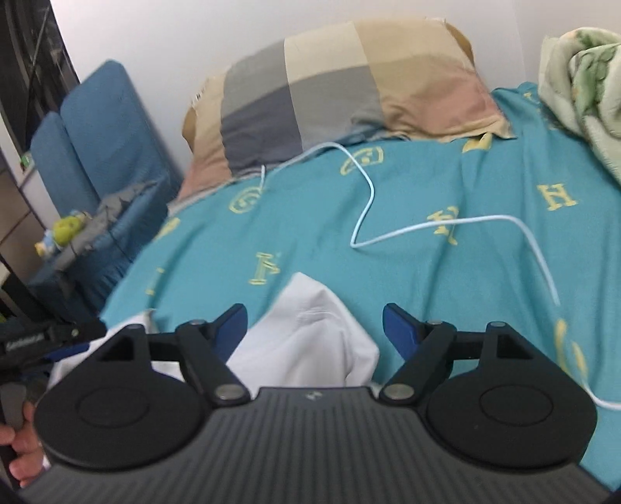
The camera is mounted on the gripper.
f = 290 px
Can you measure point (529, 211) to the pillow at (338, 89)? -> about 44.3 centimetres
In this picture, how far from the camera is the pillow at (338, 89)? -> about 53.6 centimetres
Compare point (134, 303) with point (411, 114): which one is closer to the camera? -> point (134, 303)
Pick the nearer of point (150, 165) and point (491, 283). -> point (491, 283)
does point (359, 18) sit closer to the lens than point (529, 211) does -> nope
Estimate the camera's range to point (168, 168). -> about 96.0 centimetres
Say how far point (168, 168) is from point (359, 18). -> about 83.8 centimetres
